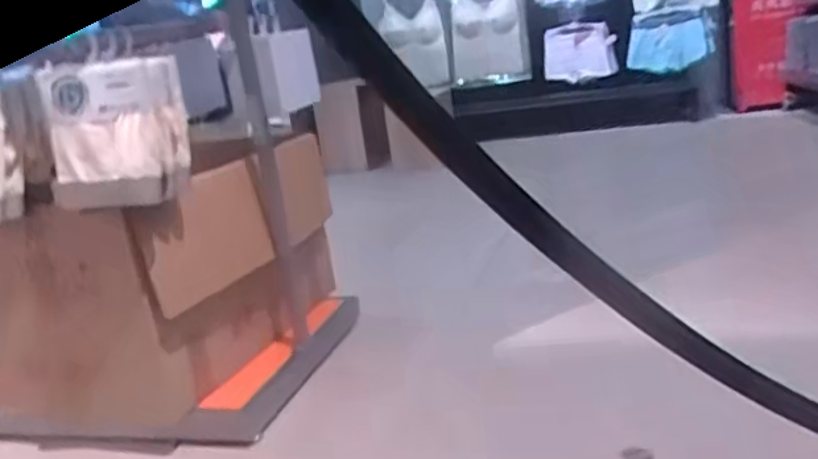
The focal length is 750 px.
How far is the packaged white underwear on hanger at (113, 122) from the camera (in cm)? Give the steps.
Edges: (48, 131), (187, 131)
Actual span ≈ 17.2 cm
Span in the image = 187 - 48 = 139 px
Depth = focal length * actual span / span in the image = 750 * 17.2 / 139 = 92.8 cm
